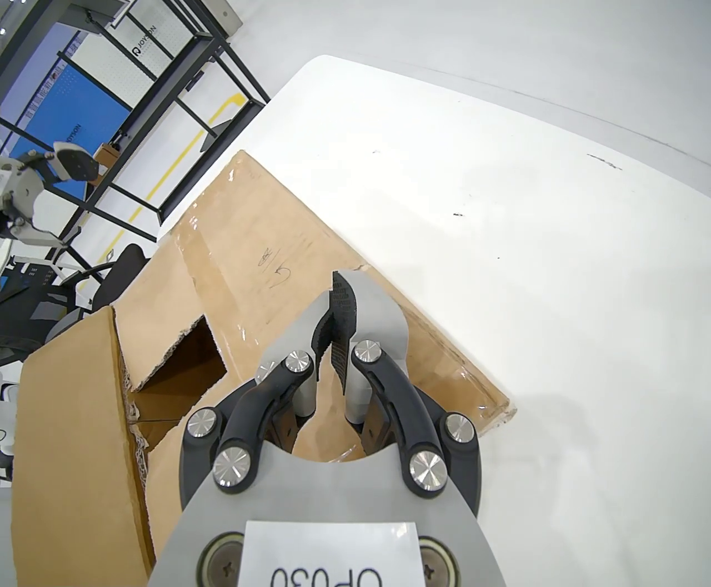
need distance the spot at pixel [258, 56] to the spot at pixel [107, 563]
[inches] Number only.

126.8

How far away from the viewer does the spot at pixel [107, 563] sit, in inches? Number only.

6.4

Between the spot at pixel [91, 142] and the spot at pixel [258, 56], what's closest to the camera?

spot at pixel [258, 56]

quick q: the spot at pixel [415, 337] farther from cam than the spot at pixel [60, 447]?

no

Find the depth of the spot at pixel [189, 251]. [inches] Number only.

10.0

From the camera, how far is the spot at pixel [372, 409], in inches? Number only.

3.2

